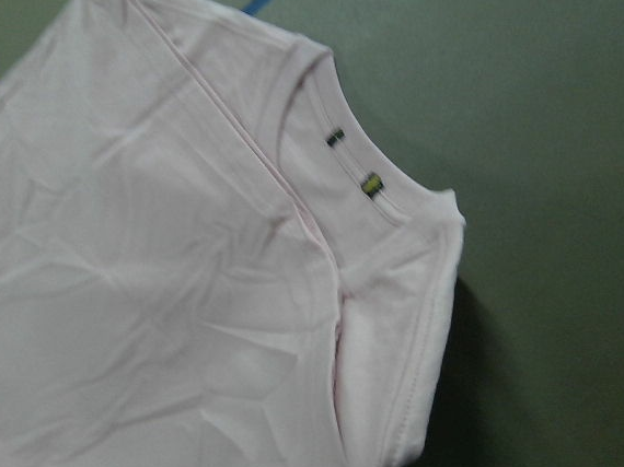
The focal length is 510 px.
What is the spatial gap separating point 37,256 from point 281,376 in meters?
0.21

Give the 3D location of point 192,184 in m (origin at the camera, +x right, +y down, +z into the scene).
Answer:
(-0.082, -0.034, 0.348)

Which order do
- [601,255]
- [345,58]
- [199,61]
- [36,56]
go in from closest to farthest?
1. [601,255]
2. [345,58]
3. [199,61]
4. [36,56]

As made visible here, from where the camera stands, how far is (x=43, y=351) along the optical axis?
0.37 m

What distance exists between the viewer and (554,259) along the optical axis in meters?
0.29

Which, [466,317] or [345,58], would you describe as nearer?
[466,317]

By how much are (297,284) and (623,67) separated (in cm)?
23.1

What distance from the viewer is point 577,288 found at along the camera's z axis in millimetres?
284

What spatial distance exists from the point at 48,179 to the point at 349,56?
0.793ft

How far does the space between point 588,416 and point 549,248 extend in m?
0.10

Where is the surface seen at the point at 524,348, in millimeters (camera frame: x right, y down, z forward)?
(122, 66, 287)

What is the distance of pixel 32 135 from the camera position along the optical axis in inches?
15.58

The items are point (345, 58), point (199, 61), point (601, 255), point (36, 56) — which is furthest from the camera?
point (36, 56)

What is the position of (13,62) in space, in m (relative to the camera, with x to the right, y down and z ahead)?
(-0.240, -0.138, 0.414)

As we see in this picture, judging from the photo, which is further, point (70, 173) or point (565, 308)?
point (70, 173)

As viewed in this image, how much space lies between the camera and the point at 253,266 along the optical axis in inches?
13.05

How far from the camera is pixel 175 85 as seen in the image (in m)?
0.36

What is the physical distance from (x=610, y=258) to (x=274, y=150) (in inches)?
8.37

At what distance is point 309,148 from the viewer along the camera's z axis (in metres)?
0.33

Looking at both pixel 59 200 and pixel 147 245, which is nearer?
pixel 147 245

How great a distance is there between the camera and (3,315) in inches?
15.24

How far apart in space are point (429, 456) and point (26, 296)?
30.8cm

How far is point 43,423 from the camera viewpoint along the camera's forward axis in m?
0.37
